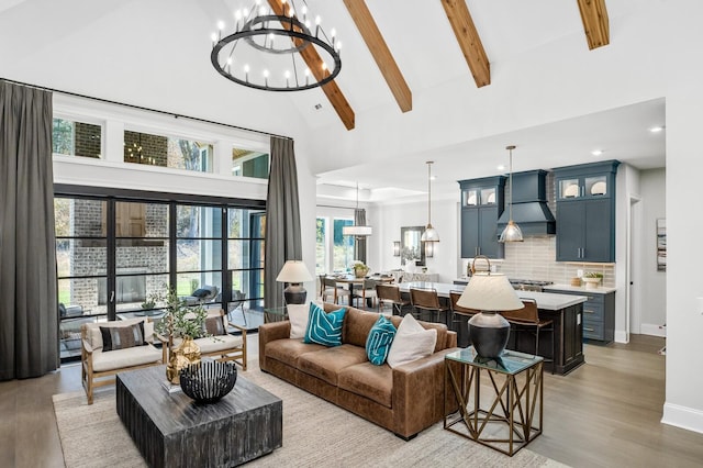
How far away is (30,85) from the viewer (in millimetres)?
4871

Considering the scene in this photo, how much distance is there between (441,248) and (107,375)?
855 cm

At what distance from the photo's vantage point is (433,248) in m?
11.2

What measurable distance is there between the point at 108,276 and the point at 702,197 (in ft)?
21.4

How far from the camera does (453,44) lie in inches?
196

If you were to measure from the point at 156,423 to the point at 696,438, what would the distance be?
13.4 feet

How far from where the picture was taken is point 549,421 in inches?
141

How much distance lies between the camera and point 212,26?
20.5ft

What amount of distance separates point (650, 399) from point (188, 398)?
14.0ft

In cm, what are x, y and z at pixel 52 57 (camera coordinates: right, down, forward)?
(-361, -212, 503)

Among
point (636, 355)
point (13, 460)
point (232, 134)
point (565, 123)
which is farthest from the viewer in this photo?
point (232, 134)

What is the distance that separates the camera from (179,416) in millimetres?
2869

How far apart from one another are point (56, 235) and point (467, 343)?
216 inches

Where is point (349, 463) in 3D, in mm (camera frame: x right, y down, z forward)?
(-12, 1599, 2914)

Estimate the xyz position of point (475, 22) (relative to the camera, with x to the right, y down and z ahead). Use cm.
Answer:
(135, -231, 456)

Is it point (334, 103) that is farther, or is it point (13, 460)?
point (334, 103)

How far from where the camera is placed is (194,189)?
6328 millimetres

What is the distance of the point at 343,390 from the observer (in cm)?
372

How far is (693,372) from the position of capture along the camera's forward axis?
137 inches

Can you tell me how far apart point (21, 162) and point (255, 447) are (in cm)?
425

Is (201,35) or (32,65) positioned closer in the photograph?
(32,65)

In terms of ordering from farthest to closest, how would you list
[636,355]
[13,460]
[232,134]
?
[232,134]
[636,355]
[13,460]

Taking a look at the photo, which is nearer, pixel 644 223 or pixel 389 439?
pixel 389 439
